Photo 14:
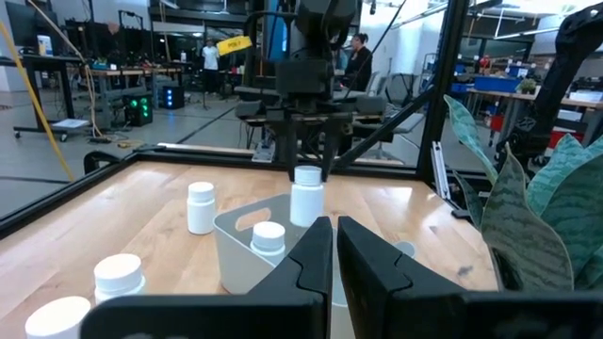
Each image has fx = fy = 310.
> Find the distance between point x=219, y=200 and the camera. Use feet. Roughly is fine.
About 2 feet.
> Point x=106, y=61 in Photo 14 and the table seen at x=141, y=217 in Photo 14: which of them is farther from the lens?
Point x=106, y=61 in Photo 14.
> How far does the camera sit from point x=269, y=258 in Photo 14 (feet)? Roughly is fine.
About 1 foot.
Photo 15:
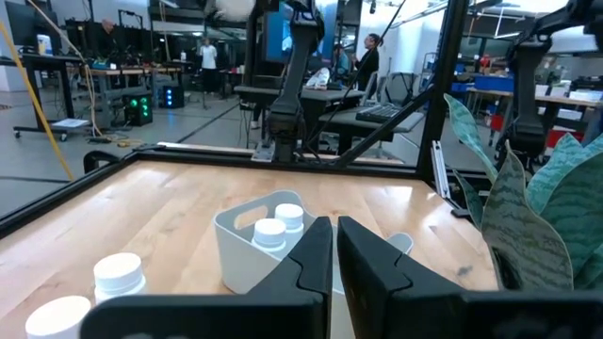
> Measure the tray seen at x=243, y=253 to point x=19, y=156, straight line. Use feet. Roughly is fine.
About 11 feet.
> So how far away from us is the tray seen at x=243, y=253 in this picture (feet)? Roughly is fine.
About 1 foot.
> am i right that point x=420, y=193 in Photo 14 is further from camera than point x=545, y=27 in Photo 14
Nope.
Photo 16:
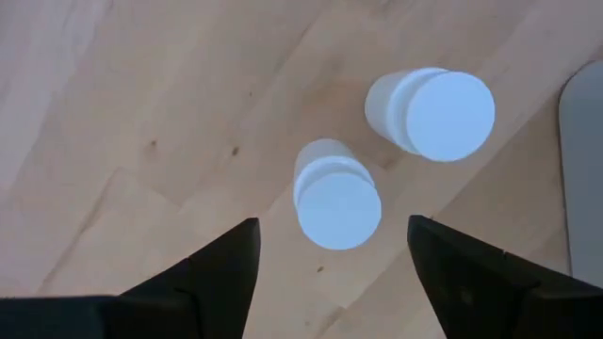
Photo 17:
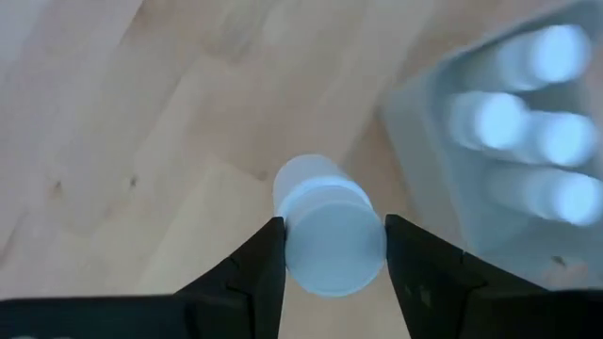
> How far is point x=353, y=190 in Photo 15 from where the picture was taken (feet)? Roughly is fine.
About 2 feet.
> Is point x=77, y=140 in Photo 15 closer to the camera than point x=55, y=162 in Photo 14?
Nope.
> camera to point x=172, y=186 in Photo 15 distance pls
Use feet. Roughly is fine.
About 2 feet.
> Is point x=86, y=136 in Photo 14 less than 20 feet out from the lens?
Yep.
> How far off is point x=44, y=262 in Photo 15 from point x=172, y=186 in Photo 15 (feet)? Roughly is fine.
About 1 foot.
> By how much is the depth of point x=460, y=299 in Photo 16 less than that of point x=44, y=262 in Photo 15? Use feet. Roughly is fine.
1 foot.
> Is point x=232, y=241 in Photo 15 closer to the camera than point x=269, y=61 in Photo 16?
Nope.
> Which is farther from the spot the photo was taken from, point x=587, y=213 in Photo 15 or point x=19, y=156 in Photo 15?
Point x=19, y=156 in Photo 15.
